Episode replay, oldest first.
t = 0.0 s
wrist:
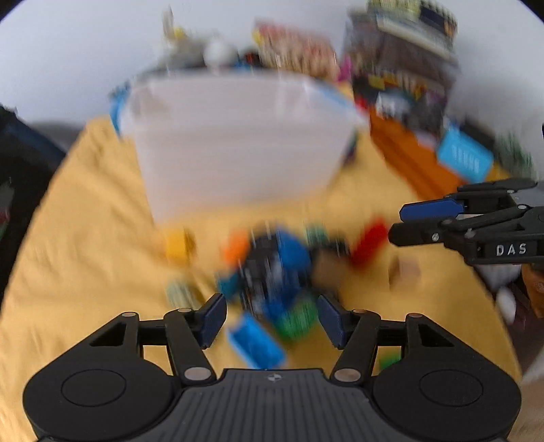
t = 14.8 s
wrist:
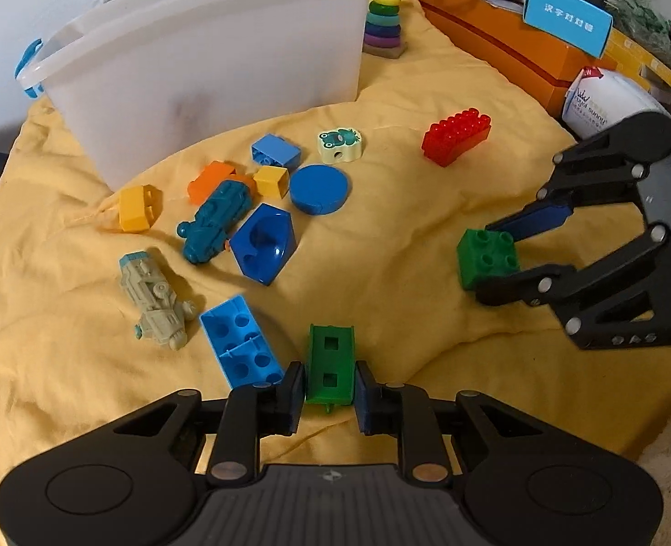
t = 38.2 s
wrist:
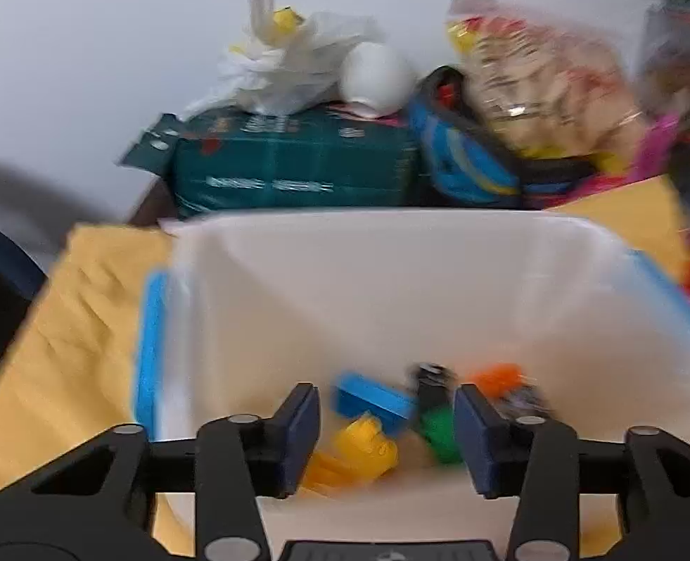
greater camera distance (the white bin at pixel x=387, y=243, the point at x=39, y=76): the point at x=39, y=76
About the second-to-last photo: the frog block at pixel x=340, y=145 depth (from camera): 22.6 centimeters
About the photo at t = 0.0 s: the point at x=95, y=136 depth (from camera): 34.5 centimeters
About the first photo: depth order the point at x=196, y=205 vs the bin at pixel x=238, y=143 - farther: the point at x=196, y=205
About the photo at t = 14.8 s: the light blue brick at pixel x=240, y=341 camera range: 15.2 centimeters
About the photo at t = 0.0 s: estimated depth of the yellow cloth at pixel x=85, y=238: 23.1 centimeters
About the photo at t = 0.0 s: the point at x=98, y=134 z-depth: 35.2 centimeters
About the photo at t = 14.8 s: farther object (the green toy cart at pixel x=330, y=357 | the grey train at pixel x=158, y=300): the grey train
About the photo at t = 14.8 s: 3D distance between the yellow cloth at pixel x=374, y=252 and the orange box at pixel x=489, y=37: 36.5 centimeters
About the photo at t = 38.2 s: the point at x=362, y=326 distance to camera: 32.0 centimeters
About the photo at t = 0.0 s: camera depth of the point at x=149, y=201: 24.6 centimeters
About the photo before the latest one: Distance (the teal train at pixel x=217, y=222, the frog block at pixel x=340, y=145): 10.0 centimeters
